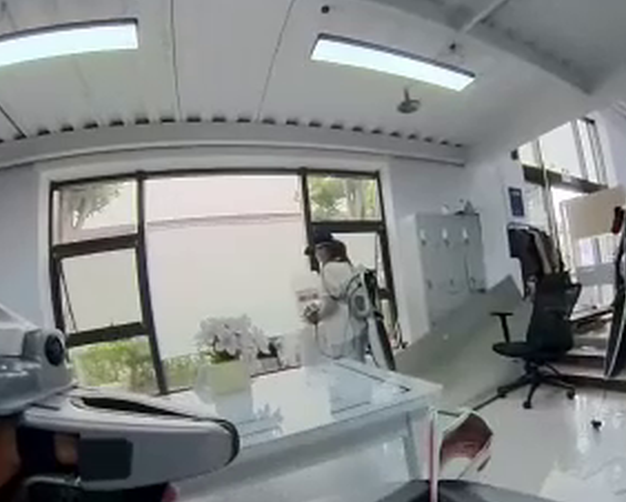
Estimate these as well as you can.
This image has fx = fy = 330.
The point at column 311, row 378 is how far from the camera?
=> approximately 85.5 centimetres
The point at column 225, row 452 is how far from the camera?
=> approximately 16.3 centimetres
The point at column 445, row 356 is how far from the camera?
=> approximately 292.2 centimetres
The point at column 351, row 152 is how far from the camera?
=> approximately 394.2 centimetres
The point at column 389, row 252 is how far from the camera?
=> approximately 407.0 centimetres
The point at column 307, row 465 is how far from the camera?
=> approximately 45.6 centimetres
